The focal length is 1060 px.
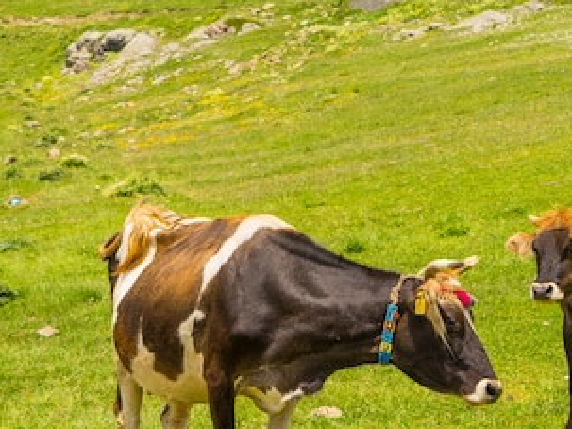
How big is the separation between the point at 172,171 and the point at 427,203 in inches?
609

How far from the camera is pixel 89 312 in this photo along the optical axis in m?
24.7

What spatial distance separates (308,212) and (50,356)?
14.8 meters

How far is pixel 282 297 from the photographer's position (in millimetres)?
11005

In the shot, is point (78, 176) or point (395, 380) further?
point (78, 176)

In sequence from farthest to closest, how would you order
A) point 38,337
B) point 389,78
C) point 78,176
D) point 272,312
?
point 389,78, point 78,176, point 38,337, point 272,312

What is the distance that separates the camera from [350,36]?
77.1m

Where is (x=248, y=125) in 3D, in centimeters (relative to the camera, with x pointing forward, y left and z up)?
(5556, 199, 467)

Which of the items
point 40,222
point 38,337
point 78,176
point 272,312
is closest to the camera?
point 272,312

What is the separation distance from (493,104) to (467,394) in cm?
4151

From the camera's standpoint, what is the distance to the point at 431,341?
422 inches

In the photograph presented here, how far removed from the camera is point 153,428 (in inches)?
638

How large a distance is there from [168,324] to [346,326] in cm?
201

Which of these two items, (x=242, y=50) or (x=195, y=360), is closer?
(x=195, y=360)

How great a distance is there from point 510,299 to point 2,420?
1154cm

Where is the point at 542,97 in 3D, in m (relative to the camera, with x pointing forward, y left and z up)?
(50.34, -12.22, 5.57)

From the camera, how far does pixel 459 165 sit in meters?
39.6

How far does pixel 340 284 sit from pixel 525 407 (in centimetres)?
614

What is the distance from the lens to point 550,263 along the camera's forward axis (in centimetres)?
1321

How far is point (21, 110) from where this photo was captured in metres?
71.2

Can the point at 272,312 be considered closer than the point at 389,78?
Yes

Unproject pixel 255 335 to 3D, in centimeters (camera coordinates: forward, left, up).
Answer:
(1085, 31, -124)

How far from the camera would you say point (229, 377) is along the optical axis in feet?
35.9
